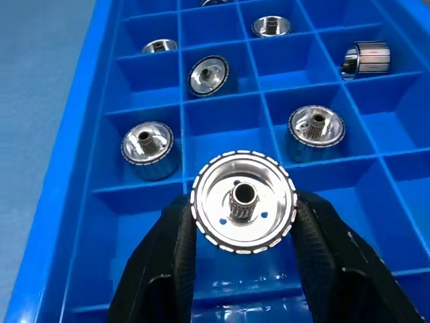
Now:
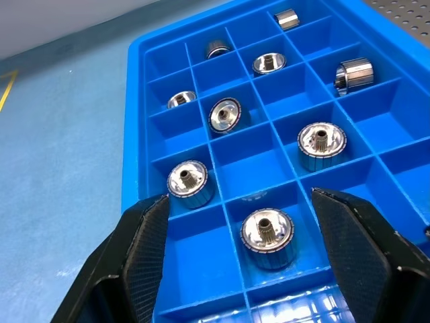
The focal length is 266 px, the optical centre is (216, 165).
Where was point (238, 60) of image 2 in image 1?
[237, 15]
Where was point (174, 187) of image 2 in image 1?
[129, 150]
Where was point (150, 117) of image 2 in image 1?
[115, 60]
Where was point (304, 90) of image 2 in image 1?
[304, 67]
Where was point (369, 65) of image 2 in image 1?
[387, 51]
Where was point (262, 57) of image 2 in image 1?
[265, 18]
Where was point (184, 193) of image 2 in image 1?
[140, 160]
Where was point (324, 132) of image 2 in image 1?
[322, 118]
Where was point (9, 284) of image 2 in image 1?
out of view
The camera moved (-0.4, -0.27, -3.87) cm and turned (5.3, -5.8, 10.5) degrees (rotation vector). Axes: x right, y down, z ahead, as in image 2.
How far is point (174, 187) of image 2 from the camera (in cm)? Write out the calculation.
In image 1: (129, 150)
Lens distortion: small
Without the rotation = (129, 150) rotated by (-5.3, 5.8, -10.5) degrees = (159, 188)
Disparity in x = 159 - 174 = -15 px
Pixels from centre = 159 - 216 = -57 px
Depth = (focal length · move right - pixels from centre · move ahead) / disparity = (266 · (-0.4) - (-57) · (-3.87)) / (-15) = (-106.4 - 220.59) / (-15) = -326.99 / (-15) = 21.8 cm
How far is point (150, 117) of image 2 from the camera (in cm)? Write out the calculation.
In image 1: (115, 60)
Lens distortion: small
Without the rotation = (115, 60) rotated by (-5.3, 5.8, -10.5) degrees = (133, 107)
Disparity in x = 133 - 150 = -17 px
Pixels from centre = 133 - 216 = -83 px
Depth = (focal length · move right - pixels from centre · move ahead) / disparity = (266 · (-0.4) - (-83) · (-3.87)) / (-17) = (-106.4 - 321.21) / (-17) = -427.61 / (-17) = 25.2 cm
